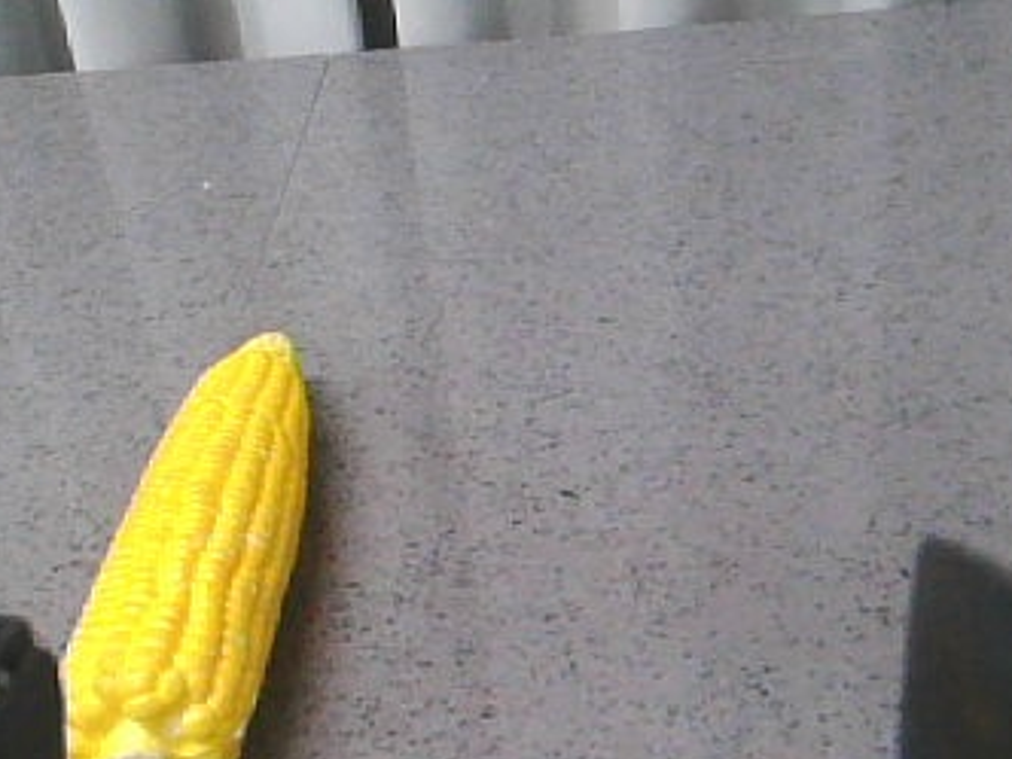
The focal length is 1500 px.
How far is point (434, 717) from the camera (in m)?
0.388
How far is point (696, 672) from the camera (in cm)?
39.1
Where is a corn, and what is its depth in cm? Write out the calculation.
Position in the image: (163, 666)
Edges: (110, 543), (282, 596)
Apparent span = √((282 − 110)² + (596 − 543)²) = 180 px
True span ≈ 4.6 cm
Distance from the camera = focal length × true span / apparent span = 1500 × 4.6 / 180 = 38.3 cm
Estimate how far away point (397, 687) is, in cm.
39.7
